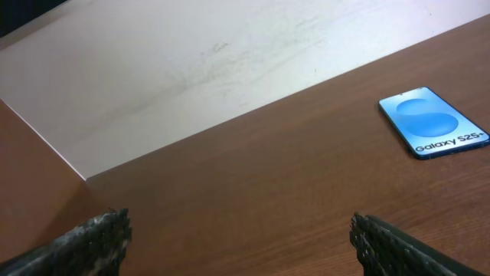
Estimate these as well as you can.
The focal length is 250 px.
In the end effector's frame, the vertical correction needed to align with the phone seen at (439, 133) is 6 centimetres down.
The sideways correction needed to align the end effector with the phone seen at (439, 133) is 25 centimetres to the right.
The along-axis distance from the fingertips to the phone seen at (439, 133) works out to 21 centimetres.
